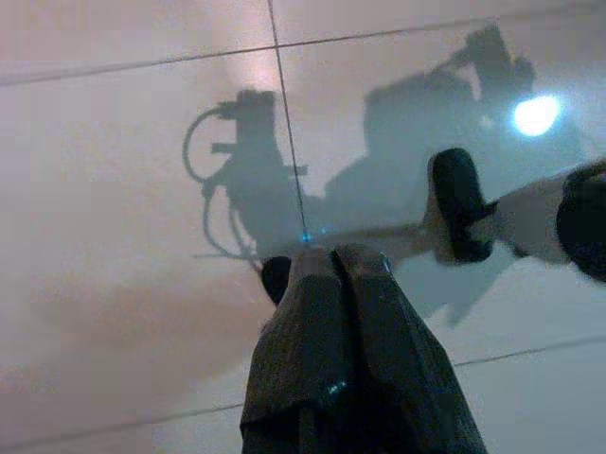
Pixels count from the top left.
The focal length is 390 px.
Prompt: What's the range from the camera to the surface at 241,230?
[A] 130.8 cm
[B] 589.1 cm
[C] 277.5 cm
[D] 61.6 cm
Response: D

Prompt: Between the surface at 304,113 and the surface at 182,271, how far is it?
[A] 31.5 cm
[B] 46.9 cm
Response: A

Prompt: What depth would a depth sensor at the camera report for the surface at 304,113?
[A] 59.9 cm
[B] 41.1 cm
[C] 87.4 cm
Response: A

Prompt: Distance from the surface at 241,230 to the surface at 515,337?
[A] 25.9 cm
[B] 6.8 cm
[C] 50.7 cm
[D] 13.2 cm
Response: C

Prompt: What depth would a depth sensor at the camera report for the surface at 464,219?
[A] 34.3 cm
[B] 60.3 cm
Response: B

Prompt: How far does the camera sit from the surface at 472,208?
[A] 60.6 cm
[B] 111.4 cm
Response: A

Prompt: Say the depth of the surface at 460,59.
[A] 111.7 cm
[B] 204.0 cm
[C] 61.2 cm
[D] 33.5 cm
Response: C

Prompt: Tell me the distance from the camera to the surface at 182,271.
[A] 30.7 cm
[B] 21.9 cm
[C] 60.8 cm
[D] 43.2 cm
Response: C

